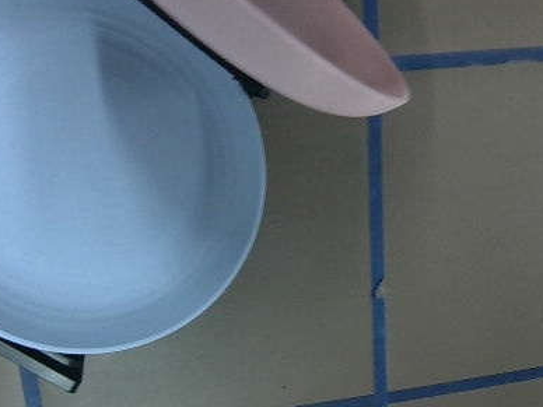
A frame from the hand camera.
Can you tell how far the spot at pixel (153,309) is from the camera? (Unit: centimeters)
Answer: approx. 36 centimeters
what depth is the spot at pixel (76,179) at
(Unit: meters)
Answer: approx. 0.37 meters
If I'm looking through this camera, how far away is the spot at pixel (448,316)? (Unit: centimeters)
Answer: approx. 48 centimeters
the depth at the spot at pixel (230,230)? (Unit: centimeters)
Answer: approx. 38 centimeters
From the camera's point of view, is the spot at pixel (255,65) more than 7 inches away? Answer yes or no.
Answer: yes
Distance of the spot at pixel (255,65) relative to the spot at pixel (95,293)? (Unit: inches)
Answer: approx. 7 inches
